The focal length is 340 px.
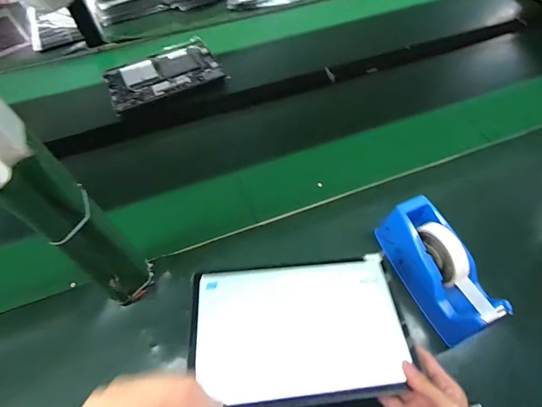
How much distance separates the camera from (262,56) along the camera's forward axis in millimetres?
882

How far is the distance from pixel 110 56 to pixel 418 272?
2.993ft

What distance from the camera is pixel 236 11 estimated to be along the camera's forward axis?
3.243 ft

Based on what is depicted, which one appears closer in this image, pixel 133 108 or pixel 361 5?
pixel 133 108

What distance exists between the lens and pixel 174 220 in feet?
2.16

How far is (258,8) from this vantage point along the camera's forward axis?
3.231ft

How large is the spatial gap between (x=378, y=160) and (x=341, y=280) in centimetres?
33.2

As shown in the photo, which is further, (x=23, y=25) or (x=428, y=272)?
(x=23, y=25)

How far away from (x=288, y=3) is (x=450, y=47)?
46.7 centimetres

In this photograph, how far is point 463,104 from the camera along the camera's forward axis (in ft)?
2.37

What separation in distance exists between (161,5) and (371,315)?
1014 millimetres

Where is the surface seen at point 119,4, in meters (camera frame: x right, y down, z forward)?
(-0.406, -0.535, 0.949)

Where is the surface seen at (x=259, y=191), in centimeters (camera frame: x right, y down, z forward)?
(-2.3, -2.4, 68.6)

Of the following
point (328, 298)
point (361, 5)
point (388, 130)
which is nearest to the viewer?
point (328, 298)

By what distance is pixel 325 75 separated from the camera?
0.83 m

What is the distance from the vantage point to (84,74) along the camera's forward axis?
93.9 centimetres

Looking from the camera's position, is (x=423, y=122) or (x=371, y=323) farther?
(x=423, y=122)

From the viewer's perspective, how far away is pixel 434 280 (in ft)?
1.53

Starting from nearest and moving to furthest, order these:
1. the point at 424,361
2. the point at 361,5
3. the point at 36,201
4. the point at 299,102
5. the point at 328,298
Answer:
the point at 36,201
the point at 424,361
the point at 328,298
the point at 299,102
the point at 361,5

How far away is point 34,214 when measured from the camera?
1.066ft

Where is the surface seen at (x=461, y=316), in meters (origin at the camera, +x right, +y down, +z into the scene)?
(0.256, 0.152, 0.450)

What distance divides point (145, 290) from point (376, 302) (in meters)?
0.34
